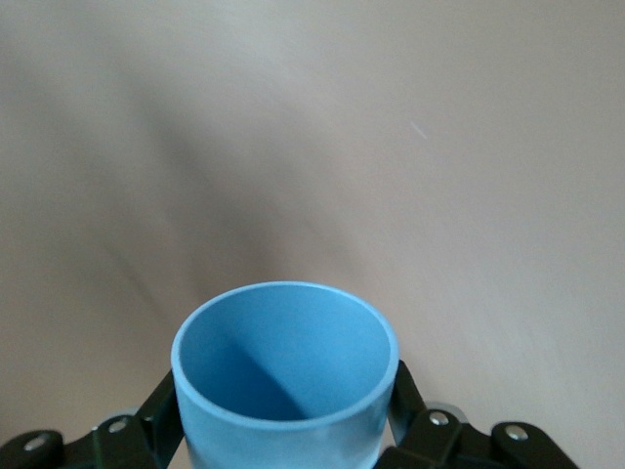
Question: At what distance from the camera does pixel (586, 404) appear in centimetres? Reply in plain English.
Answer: The distance between the lens and pixel (586, 404) is 27.1 cm.

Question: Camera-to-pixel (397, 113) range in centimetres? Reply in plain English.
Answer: Pixel (397, 113) appears at a camera distance of 28.3 cm.

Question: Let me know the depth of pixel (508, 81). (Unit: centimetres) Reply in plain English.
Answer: The distance between the camera and pixel (508, 81) comes out to 27.0 cm.

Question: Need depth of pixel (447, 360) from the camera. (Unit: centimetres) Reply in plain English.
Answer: The distance from the camera to pixel (447, 360) is 28.5 cm.

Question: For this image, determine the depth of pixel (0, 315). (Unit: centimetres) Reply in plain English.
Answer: The z-distance from the camera to pixel (0, 315) is 34.7 cm.

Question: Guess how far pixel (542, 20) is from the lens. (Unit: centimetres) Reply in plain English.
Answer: From where the picture was taken, pixel (542, 20) is about 26.5 cm away.

